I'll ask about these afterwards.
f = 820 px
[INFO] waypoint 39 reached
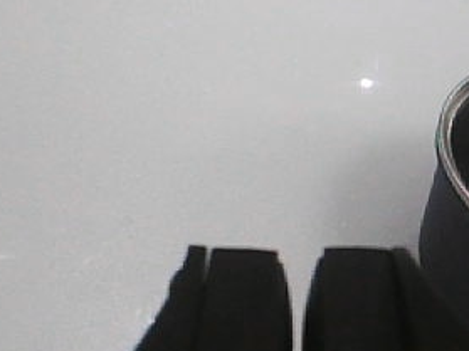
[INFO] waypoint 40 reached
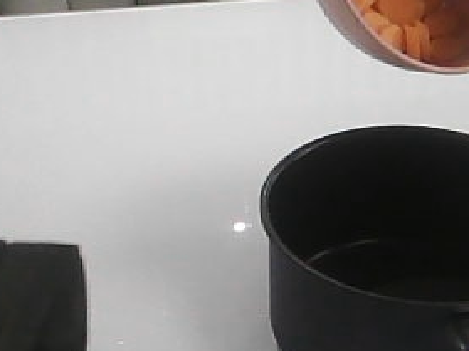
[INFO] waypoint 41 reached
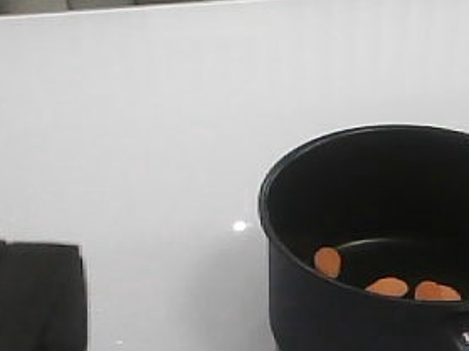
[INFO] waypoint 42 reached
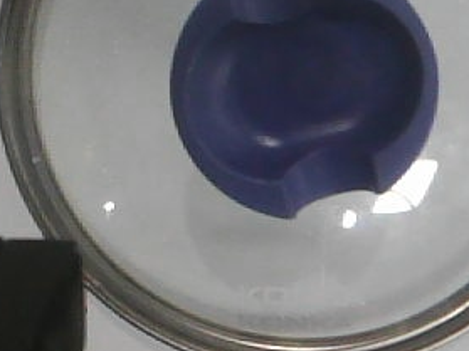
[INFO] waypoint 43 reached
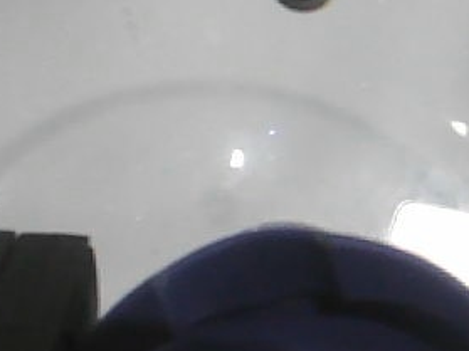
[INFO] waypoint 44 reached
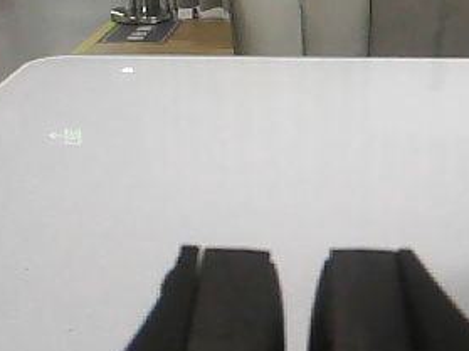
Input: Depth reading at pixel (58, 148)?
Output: 71.1 centimeters.
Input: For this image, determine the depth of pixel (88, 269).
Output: 52.8 centimeters.
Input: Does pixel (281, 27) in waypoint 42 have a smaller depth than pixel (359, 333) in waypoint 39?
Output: No.
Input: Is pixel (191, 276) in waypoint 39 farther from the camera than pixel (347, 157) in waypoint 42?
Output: No.
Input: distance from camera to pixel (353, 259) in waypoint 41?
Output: 53.8 centimeters.
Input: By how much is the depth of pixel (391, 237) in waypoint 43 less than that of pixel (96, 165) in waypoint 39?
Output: 23.8 centimeters.
